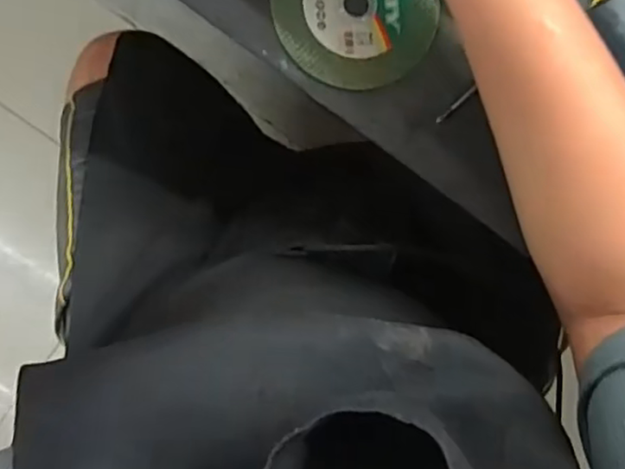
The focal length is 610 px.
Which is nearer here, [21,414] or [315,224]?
[21,414]

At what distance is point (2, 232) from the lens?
115.0cm

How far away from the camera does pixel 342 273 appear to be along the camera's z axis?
1.669ft

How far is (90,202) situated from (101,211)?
0.047 feet

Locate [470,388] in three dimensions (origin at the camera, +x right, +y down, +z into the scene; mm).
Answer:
(90, 86, 338)

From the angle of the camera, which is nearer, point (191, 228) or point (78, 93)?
point (191, 228)

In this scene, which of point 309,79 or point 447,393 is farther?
point 309,79

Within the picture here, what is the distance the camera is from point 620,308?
326mm

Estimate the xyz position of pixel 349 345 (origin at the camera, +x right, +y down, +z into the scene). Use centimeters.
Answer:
(2.2, 6.0, 33.2)

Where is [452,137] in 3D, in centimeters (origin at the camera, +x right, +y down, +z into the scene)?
(9.2, -6.3, 38.6)

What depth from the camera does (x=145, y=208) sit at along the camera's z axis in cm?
56.9

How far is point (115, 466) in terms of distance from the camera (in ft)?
0.840

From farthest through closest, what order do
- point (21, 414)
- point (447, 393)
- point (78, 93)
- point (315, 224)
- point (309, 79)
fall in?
point (78, 93), point (315, 224), point (309, 79), point (447, 393), point (21, 414)

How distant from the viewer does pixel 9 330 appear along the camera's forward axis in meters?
1.135

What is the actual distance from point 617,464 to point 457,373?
0.313 ft

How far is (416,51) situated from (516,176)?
10.5 cm

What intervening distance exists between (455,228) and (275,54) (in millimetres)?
274

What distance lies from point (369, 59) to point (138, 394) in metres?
0.236

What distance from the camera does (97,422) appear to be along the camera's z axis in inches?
10.60

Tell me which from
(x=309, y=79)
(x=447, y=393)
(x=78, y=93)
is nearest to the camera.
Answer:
(x=447, y=393)

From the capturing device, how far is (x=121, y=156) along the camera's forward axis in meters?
0.584

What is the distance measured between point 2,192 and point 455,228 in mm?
895

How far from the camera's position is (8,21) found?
1.124m
